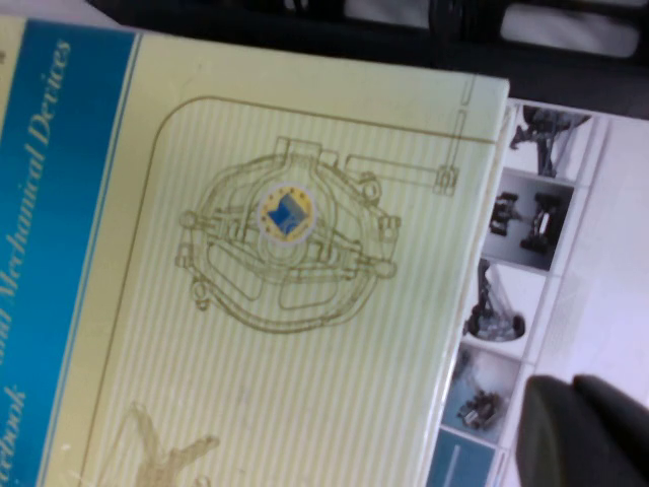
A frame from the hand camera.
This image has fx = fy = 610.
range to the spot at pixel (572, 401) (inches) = 4.0
